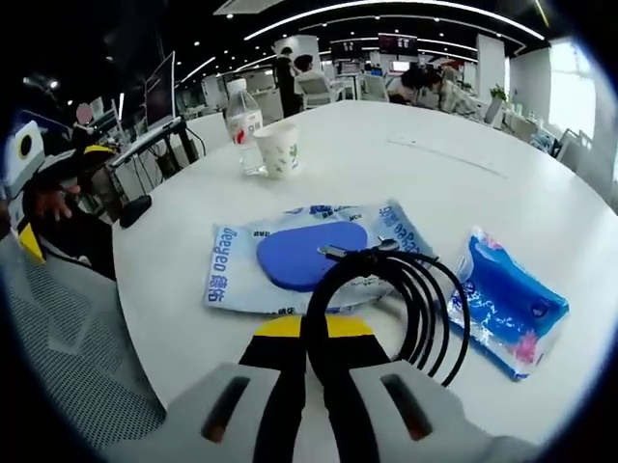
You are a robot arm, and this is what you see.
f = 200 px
(1) Using a heat-style depth colormap where near is light and far is dark, would the black mouse or the blue-and-white wipes pack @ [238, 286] be the darker patch? Answer the blue-and-white wipes pack or the black mouse.
Solution: The black mouse
(2) If your gaze crosses the photo side to side and lands on the black mouse later than the blue-and-white wipes pack, which edge is it heading toward, right or left?
Solution: Left
(3) Would moving the black mouse leftward in the camera view bring it horizontally closer to the paper cup?
Solution: No
